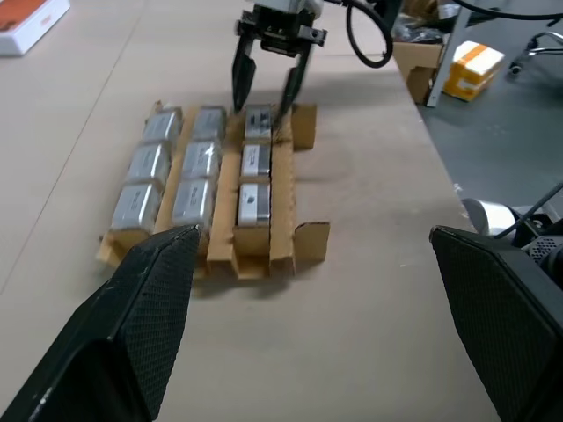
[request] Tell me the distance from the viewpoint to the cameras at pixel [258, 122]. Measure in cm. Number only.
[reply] 31.3
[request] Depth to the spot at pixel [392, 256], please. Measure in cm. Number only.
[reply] 27.8
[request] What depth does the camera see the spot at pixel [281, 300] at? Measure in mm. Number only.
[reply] 257
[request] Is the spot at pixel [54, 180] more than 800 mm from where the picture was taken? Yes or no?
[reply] No.
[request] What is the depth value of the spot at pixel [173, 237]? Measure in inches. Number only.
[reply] 3.4
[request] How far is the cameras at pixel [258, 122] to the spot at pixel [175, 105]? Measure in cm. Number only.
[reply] 15.3
